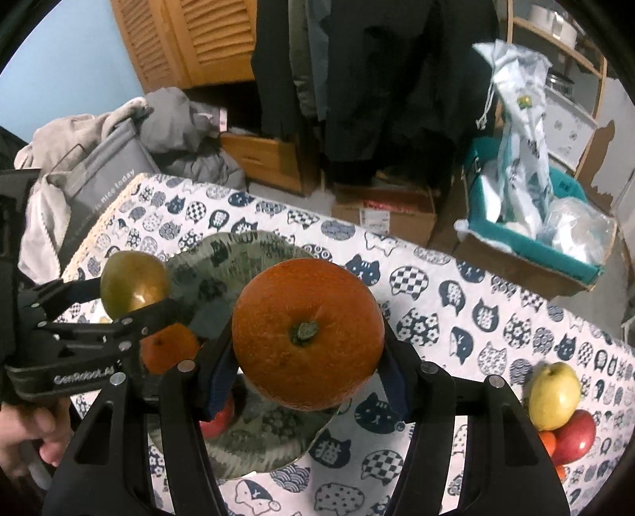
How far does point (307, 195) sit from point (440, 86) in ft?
1.905

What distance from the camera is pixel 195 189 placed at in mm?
352

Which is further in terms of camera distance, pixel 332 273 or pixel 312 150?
pixel 312 150

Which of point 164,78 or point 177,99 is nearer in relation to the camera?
point 177,99

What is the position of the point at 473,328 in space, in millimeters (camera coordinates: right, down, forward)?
(161, 72, 209)

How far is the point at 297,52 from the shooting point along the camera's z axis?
1.097ft

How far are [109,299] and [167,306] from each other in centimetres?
5.1

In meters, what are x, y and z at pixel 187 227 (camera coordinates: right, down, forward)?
(-0.193, -0.045, 0.329)

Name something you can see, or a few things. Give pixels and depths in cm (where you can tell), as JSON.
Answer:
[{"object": "large orange", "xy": [307, 334], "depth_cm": 7.3}, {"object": "mango", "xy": [132, 286], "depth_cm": 13.3}, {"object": "yellow apple", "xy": [553, 392]}, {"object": "red apple", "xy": [572, 435]}]

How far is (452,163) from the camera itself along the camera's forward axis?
0.449 m

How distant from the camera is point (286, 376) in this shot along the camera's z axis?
0.074 m

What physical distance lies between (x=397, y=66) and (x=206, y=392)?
461 millimetres

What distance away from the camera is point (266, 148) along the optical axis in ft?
2.335

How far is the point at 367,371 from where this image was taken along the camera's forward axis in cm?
8.1

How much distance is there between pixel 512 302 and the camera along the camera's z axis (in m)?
0.209

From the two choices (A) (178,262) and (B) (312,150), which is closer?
(A) (178,262)

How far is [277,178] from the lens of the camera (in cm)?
80.1

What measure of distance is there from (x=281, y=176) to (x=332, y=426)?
2.461 feet
